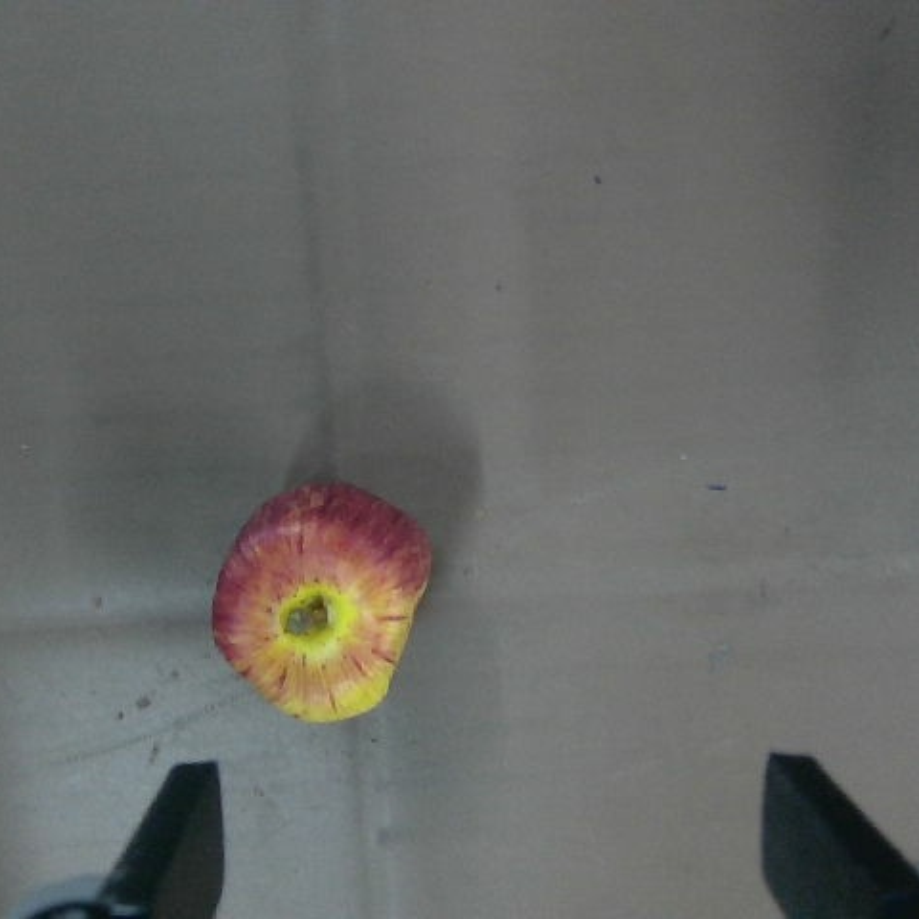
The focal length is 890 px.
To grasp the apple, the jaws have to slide left.
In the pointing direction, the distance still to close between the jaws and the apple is 9.3 cm.
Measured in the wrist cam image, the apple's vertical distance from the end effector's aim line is 1.8 cm up.
